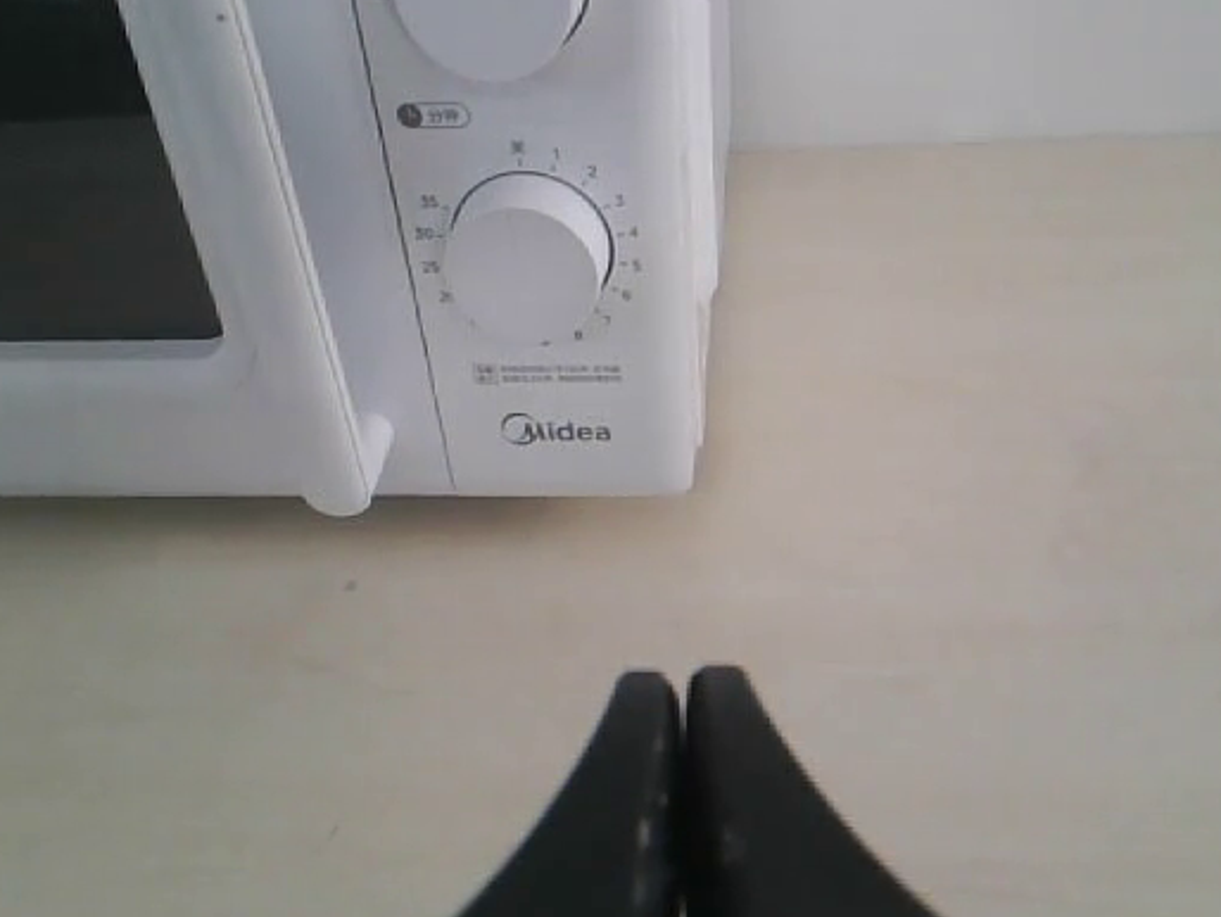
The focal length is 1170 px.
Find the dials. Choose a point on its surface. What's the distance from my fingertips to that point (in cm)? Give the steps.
Where the fingertips would meet: at (678, 751), depth ≈ 12.0 cm
Dials: at (523, 253), depth ≈ 31.8 cm
Ahead = object depth - fingertip depth = 31.8 - 12.0 = 19.8 cm
Right of the fingertips ≈ -4.3 cm
Down from the fingertips ≈ -8.3 cm
Distance = √(ahead² + right² + down²) = √(19.8² + (-4.3)² + (-8.3)²) = 21.9 cm
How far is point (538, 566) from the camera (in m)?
0.395
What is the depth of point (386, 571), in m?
0.397
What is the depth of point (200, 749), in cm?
33.9
